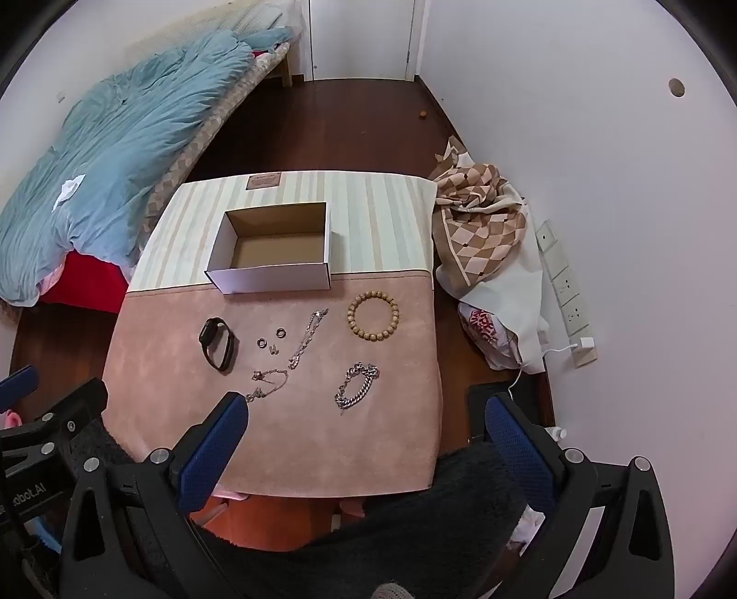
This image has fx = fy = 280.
Input: So how far away from us is point (x=342, y=120) in this picture?
1: 215.2 cm
2: 95.1 cm
3: 143.1 cm
4: 63.2 cm
Output: 3
Input: how far is it point (x=124, y=321) to point (x=523, y=150)
1: 196.1 cm
2: 121.1 cm
Output: 2
Input: Tell me how far it is between point (x=495, y=382) and point (x=481, y=123).
1: 56.6 cm
2: 111.6 cm
Output: 2
